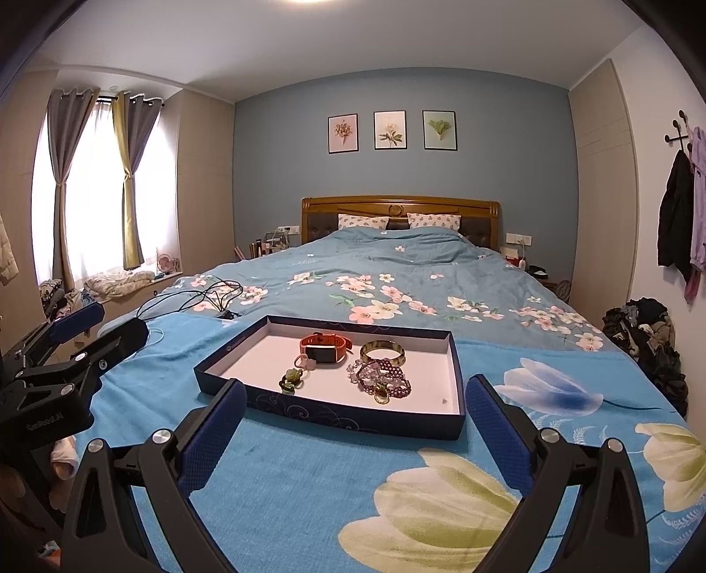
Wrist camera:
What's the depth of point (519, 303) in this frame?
Roughly 87 cm.
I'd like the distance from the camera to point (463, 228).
About 203 cm from the camera.
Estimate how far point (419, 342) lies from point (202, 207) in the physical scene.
Around 275 cm, point to point.
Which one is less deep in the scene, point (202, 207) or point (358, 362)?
Point (358, 362), by the look of it.
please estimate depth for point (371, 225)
It's about 218 cm away.
